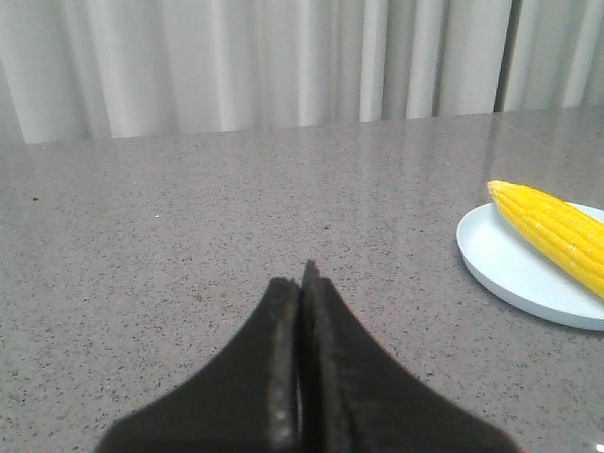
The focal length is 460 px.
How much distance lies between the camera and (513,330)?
345 millimetres

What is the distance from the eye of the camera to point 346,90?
78.6cm

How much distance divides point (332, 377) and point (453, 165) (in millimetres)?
586

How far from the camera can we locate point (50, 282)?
415 millimetres

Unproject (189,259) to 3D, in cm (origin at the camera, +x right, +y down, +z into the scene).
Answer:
(-10.8, 5.1, 44.1)

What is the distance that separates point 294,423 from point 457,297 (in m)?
0.34

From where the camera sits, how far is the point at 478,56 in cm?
78.8

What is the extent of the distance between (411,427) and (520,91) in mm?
886

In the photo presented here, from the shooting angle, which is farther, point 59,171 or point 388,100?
point 388,100

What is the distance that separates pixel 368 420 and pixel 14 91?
0.80 metres

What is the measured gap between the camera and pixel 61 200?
55.9 cm

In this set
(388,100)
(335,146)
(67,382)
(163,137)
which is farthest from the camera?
(388,100)

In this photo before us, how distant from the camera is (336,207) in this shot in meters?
0.52

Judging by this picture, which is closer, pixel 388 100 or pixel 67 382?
pixel 67 382

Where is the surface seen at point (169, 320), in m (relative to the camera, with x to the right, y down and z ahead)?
(-0.105, 0.090, 0.366)

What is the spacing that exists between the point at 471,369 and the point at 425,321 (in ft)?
0.17

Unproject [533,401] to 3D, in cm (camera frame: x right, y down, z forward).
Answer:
(14.4, 12.2, 29.1)

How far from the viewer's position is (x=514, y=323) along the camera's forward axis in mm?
352

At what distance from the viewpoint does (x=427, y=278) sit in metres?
0.40

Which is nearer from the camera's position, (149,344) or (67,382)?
(67,382)

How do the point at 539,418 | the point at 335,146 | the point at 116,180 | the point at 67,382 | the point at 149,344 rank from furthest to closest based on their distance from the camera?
the point at 335,146 > the point at 116,180 > the point at 149,344 > the point at 67,382 > the point at 539,418

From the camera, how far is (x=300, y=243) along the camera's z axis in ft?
1.50

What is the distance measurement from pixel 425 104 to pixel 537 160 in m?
0.24
